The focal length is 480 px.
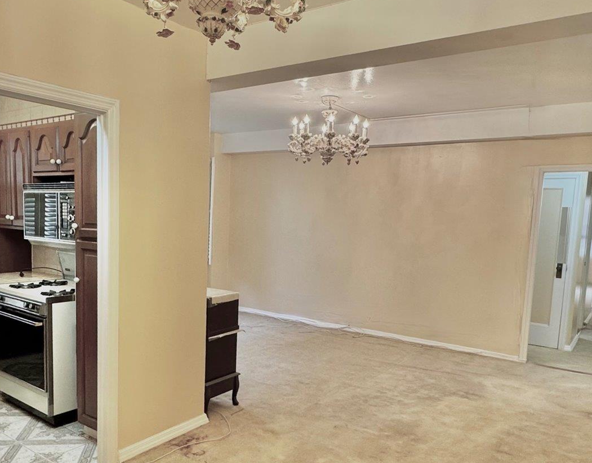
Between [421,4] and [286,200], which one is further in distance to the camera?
[286,200]

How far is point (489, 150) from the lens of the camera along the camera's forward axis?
18.7ft

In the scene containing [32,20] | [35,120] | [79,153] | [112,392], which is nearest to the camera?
[32,20]

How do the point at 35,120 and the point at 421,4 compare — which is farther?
the point at 35,120

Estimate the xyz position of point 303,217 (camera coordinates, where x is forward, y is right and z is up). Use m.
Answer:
(7.22, 0.11, 0.19)

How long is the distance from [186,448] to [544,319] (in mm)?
5247

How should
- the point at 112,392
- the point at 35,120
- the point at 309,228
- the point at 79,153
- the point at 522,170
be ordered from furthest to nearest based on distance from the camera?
1. the point at 309,228
2. the point at 522,170
3. the point at 35,120
4. the point at 79,153
5. the point at 112,392

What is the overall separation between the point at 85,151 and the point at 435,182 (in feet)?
14.0

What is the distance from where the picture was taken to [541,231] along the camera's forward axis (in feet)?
20.6

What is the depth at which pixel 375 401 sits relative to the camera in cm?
409

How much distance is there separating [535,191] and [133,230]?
447cm

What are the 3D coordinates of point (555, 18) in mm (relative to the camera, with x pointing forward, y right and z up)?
(2103, 1109, 904)

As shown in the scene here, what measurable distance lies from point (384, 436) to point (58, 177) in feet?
10.8

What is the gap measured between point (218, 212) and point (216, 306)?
4.40 metres

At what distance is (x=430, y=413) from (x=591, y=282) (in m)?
9.48

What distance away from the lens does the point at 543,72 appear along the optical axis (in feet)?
12.9

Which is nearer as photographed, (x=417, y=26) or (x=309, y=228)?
(x=417, y=26)

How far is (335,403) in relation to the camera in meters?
4.03

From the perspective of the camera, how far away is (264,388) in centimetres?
432

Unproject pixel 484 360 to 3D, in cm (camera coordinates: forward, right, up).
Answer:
(547, 218, -151)

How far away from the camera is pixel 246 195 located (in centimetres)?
786

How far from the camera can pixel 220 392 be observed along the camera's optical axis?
3749mm

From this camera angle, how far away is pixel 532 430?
142 inches
